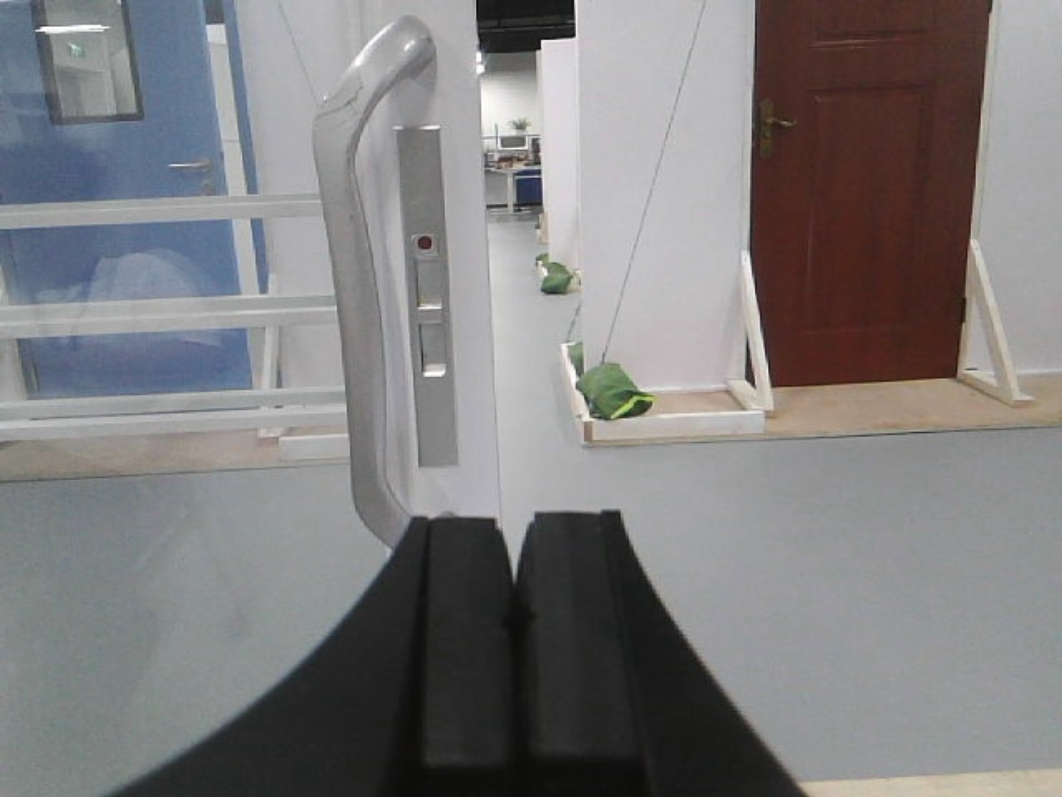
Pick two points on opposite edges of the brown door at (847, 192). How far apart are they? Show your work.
Physical size ≈ 77.7 cm
Edge pixels: (753, 190), (972, 195)
Apparent size = sqrt((972 - 753)^2 + (195 - 190)^2) = 219 px
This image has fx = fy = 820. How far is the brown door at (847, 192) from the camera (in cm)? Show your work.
Depth = focal length * physical size / apparent size = 820 * 77.7 / 219 = 290.9 cm
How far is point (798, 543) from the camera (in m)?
2.061
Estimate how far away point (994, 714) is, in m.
1.437
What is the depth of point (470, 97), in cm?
48.6
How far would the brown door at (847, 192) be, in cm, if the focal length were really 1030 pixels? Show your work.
Depth = focal length * physical size / apparent size = 1030 * 77.7 / 219 = 365.4 cm
